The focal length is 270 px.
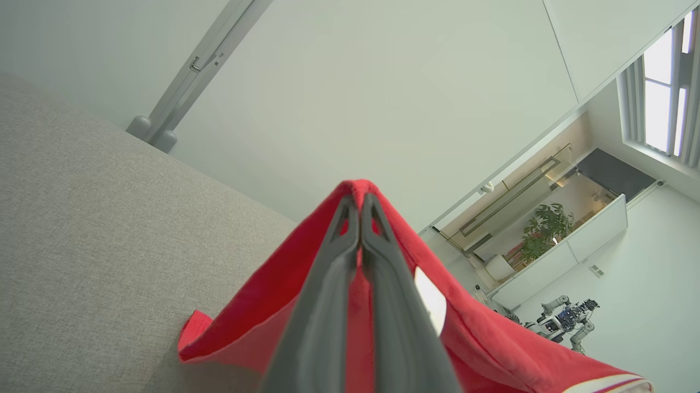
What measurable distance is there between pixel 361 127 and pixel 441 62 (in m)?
0.280

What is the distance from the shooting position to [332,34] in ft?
2.057

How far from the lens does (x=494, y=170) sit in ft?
3.270

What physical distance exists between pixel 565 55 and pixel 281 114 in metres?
0.876

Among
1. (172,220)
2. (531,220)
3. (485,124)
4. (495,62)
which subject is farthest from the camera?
(531,220)

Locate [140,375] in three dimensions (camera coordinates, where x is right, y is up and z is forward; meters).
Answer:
(-0.185, -0.164, 0.223)

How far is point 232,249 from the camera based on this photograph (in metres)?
0.394

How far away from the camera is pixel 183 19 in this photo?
55.1 cm

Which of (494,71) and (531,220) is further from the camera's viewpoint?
(531,220)

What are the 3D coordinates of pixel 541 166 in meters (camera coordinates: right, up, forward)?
(2.917, 0.363, 4.008)

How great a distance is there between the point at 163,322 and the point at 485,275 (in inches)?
198.46

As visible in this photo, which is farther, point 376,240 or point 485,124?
point 485,124

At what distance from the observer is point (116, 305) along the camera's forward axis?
241mm

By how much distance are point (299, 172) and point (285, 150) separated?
86mm

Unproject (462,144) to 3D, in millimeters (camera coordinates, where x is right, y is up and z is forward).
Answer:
(383, 158, 910)

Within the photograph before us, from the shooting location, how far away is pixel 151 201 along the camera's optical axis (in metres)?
0.350

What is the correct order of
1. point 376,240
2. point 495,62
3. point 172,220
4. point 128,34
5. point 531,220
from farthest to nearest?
point 531,220
point 495,62
point 128,34
point 172,220
point 376,240

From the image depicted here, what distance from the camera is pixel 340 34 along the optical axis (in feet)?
2.069

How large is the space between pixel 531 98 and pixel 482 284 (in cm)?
392.0

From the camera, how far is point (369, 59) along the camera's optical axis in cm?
68.0

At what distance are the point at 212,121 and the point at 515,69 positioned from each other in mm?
886

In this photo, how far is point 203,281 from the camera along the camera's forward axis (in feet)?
1.055

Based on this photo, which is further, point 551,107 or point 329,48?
point 551,107
